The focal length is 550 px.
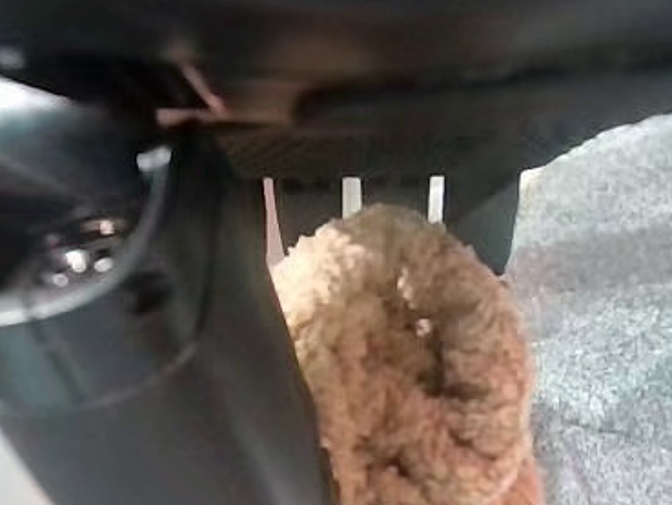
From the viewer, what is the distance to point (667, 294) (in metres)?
0.59

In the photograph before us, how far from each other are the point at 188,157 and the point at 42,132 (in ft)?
0.04

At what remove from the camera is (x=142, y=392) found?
5.0 cm

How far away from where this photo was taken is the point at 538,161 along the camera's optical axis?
0.07 meters

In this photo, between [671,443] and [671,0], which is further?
[671,443]

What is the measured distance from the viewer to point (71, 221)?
5.6cm

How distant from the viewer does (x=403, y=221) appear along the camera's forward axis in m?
0.09

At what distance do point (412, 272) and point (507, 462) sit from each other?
0.03 meters

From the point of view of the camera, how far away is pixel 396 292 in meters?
0.08

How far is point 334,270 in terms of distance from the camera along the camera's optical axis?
0.264 ft

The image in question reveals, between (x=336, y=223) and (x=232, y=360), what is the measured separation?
3.8 centimetres

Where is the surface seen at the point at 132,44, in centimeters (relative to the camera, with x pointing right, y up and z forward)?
(-1.7, 1.7, 4.9)

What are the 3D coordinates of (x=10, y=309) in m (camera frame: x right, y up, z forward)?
(-0.028, -0.005, 0.047)

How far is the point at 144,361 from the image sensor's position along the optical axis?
0.161ft

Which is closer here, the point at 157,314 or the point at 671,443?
the point at 157,314

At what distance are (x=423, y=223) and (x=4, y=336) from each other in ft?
0.19

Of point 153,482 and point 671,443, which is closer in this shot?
point 153,482

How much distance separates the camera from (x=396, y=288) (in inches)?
3.16

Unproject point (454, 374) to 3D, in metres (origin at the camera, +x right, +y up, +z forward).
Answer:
(0.017, -0.017, 0.076)

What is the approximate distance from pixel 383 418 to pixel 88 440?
3.8 cm

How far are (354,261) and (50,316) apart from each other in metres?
0.04
